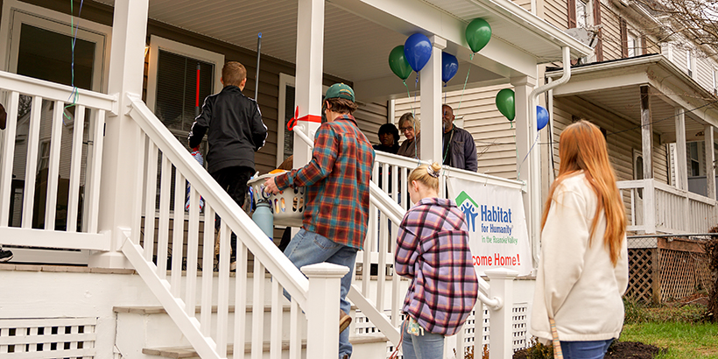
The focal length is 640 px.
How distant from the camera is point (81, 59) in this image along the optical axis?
21.3 feet

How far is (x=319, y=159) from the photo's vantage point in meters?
3.62

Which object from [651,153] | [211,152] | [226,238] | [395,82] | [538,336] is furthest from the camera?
[651,153]

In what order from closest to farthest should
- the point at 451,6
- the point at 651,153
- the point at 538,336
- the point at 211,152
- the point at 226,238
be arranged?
1. the point at 538,336
2. the point at 226,238
3. the point at 211,152
4. the point at 451,6
5. the point at 651,153

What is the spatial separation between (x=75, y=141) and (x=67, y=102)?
247 millimetres

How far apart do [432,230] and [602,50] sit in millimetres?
14244

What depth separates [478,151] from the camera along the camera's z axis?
12.4 meters

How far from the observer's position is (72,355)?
11.8 ft

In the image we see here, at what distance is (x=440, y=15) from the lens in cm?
708

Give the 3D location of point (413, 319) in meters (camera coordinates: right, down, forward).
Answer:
(0.26, 0.67, 3.08)

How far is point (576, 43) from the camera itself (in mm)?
8531

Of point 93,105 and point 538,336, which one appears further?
point 93,105

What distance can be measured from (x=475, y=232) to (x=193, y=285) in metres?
4.26

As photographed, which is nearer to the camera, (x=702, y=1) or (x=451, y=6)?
(x=451, y=6)

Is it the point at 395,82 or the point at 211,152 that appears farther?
the point at 395,82

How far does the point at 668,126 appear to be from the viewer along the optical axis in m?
16.4

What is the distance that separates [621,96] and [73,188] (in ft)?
40.6

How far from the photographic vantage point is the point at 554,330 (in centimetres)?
236

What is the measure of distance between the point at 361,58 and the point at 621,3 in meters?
10.5

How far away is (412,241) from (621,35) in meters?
15.7

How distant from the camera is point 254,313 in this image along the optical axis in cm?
323

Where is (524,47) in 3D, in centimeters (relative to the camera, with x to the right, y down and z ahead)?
(214, -171, 836)

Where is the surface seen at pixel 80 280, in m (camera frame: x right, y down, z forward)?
(-1.58, 0.58, 3.67)
